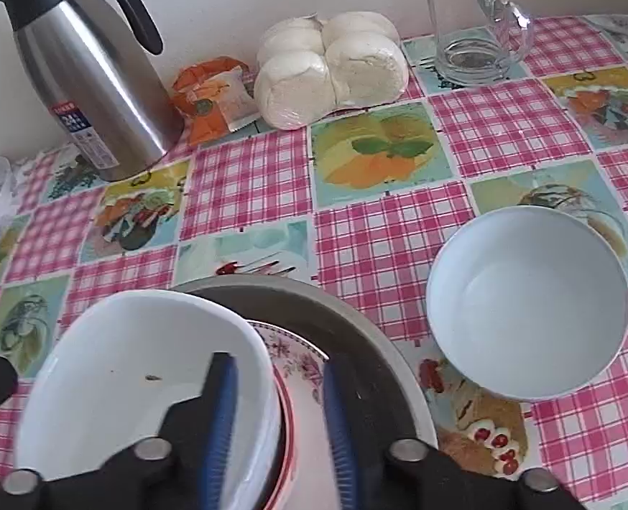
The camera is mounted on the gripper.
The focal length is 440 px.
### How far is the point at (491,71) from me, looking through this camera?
0.383 metres from the camera.

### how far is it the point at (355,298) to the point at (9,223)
Around 0.488 metres.

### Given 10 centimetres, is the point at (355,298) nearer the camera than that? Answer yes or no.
no

